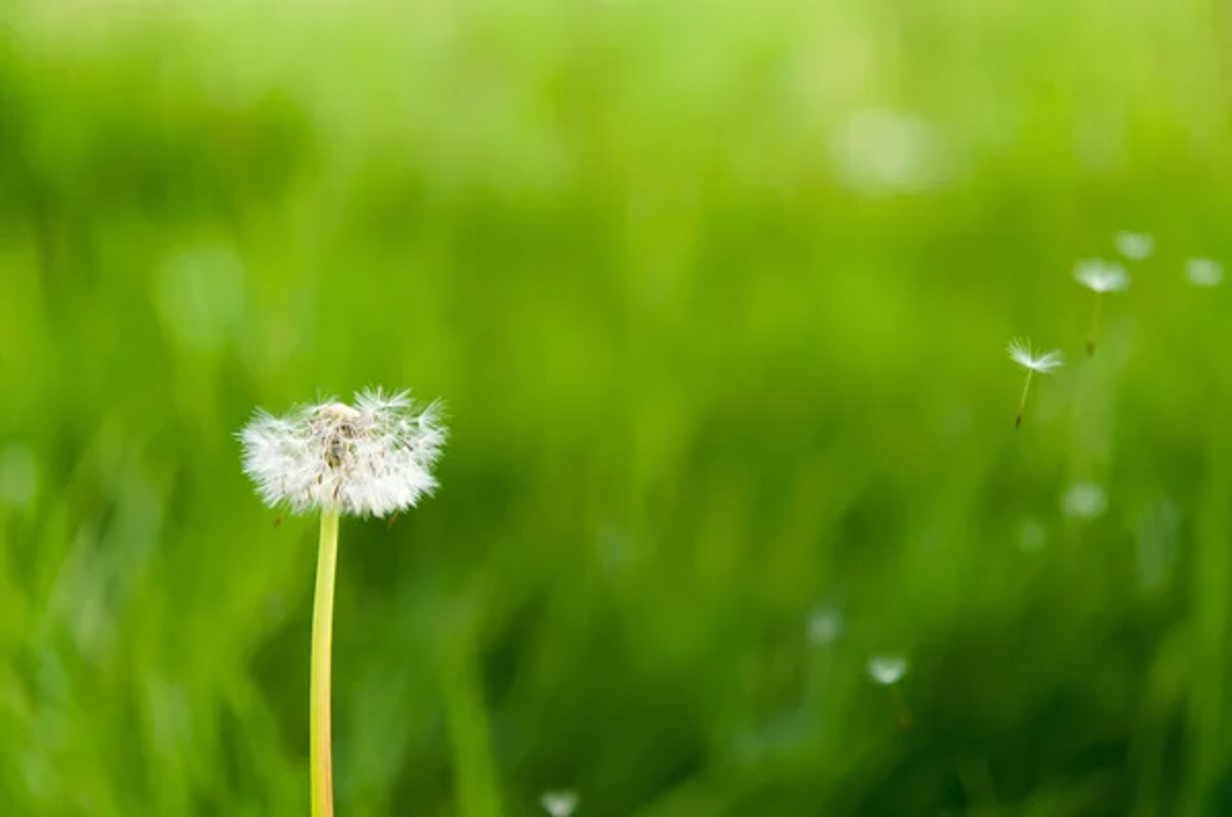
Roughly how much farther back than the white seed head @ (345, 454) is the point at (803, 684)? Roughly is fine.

The point at (803, 684) sits deeper in the scene than the white seed head @ (345, 454), by 7 inches.

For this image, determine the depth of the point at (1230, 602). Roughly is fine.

From where the picture was taken, the point at (1230, 602) is about 24 inches away.

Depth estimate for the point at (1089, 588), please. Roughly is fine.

Relative to the camera, the point at (1089, 588) sits at a depth of 25 inches.

